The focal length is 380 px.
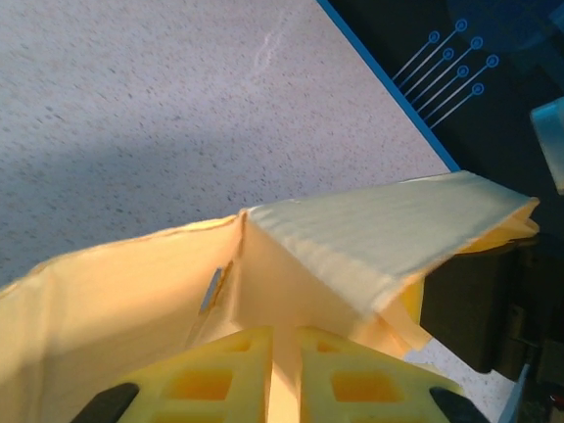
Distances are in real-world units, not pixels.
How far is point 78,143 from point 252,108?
0.20 meters

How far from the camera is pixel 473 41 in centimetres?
57.1

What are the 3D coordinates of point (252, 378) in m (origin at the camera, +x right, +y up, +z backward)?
(-0.005, -0.029, -0.066)

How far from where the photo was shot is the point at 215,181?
356mm

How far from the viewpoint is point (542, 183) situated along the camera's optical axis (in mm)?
564

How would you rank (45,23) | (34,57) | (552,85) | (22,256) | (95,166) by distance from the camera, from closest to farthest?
(22,256) < (95,166) < (34,57) < (45,23) < (552,85)

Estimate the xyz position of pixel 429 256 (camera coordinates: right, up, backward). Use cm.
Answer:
(3.6, -1.1, -9.3)

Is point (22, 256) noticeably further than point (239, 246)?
Yes

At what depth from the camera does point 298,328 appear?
8.7cm

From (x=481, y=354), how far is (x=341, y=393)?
0.440 feet

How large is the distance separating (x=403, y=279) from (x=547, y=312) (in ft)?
0.39

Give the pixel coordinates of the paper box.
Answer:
(113, 295)

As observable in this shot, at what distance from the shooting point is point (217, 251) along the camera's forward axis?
0.09 metres

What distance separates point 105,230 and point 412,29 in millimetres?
583

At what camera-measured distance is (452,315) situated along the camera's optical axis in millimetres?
181

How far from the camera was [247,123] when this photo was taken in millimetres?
416

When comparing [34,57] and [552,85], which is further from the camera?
[552,85]

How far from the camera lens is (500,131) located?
582mm
